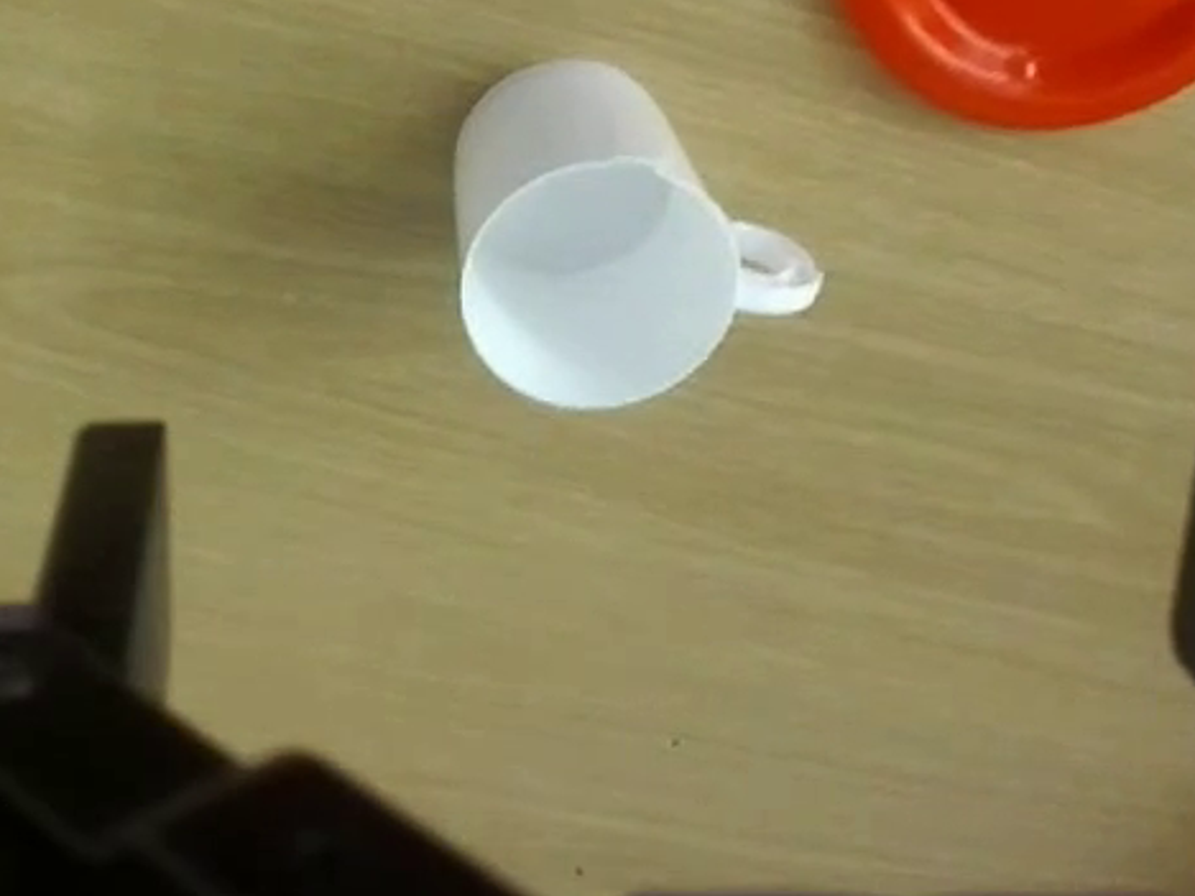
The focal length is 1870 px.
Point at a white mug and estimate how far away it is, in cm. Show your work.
Location: (616, 274)
Edge pixels: (463, 126), (702, 364)
Span in pixels = √((702 − 463)² + (364 − 126)²) = 337 px
True span ≈ 9.6 cm
Distance = focal length × true span / span in pixels = 1870 × 9.6 / 337 = 53.3 cm
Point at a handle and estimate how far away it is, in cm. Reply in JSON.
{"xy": [777, 266], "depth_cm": 52.8}
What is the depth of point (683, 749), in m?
0.67
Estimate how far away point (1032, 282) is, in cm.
58.8
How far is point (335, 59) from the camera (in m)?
0.55
